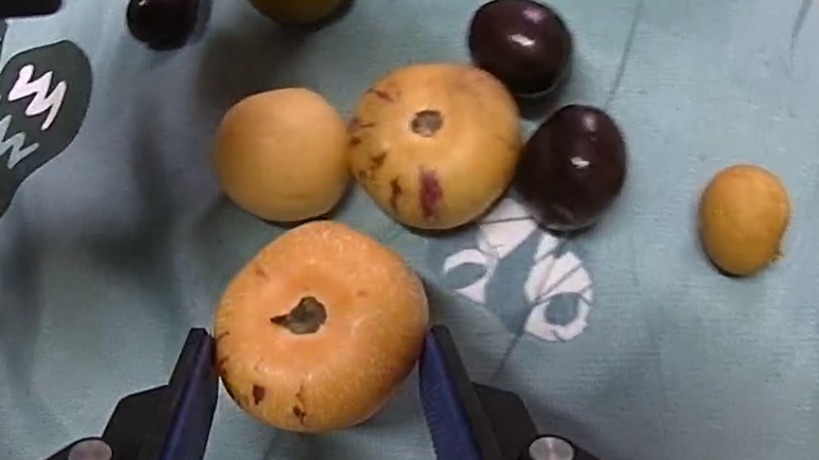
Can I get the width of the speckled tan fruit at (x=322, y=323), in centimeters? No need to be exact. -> The width of the speckled tan fruit at (x=322, y=323) is 4 cm.
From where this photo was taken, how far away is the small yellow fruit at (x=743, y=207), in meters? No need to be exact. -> The camera sees the small yellow fruit at (x=743, y=207) at a depth of 0.12 m.
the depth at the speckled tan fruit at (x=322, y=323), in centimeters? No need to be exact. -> Looking through the camera, the speckled tan fruit at (x=322, y=323) is about 11 cm away.
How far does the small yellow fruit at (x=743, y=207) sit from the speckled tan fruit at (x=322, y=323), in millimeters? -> The speckled tan fruit at (x=322, y=323) and the small yellow fruit at (x=743, y=207) are 107 mm apart.
